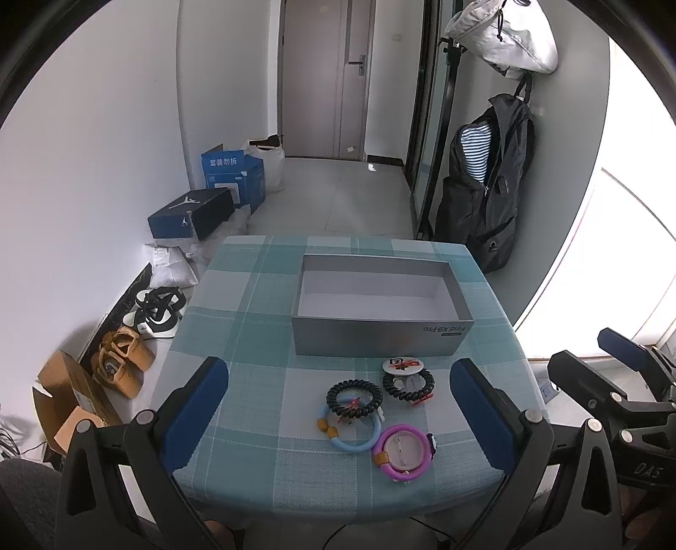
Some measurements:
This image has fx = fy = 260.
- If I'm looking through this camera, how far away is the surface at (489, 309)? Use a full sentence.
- From the lens, the surface at (489, 309) is about 33.4 centimetres away.
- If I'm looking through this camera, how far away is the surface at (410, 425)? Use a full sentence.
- From the lens, the surface at (410, 425) is about 20.9 centimetres away.
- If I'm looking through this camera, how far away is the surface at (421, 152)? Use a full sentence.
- From the lens, the surface at (421, 152) is about 142.1 centimetres away.
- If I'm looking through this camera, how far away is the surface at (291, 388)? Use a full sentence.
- From the lens, the surface at (291, 388) is about 24.6 centimetres away.
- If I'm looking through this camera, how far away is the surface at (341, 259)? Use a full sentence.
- From the lens, the surface at (341, 259) is about 30.7 centimetres away.
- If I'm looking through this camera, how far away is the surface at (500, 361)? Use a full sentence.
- From the lens, the surface at (500, 361) is about 27.0 centimetres away.
